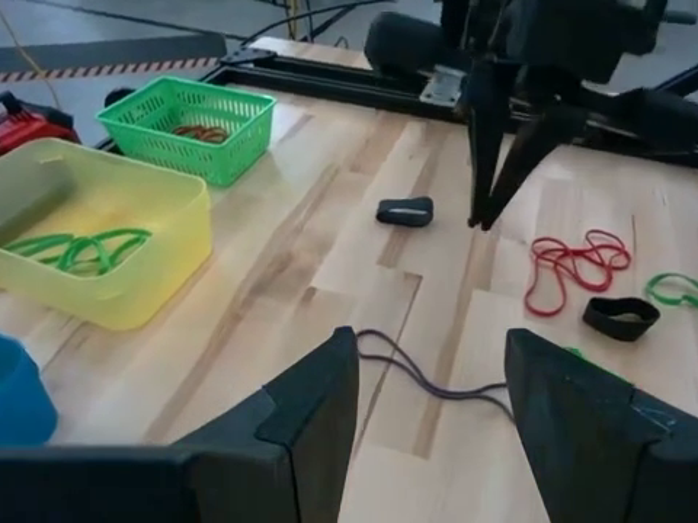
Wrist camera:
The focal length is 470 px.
> Check whether the distance from the camera to the surface at (559, 436) is below 140mm.
Yes.
> As seen in the photo, which lies farther from the camera: the surface at (166, 73) or the surface at (546, 304)?
surface at (166, 73)
> the surface at (185, 327) or the surface at (544, 77) nearer to camera
surface at (544, 77)
> From where this photo was taken, how far away is the surface at (442, 127)? Give it in mm.
589
> Next, the distance between the surface at (688, 355) and the surface at (546, 304). Give it in mm.
110
> Compute the depth of the surface at (688, 355) in camera coordinates. Give it in mm.
334
> Straight-line distance, the surface at (185, 327) to the surface at (166, 73)? Give it in mm.
2784
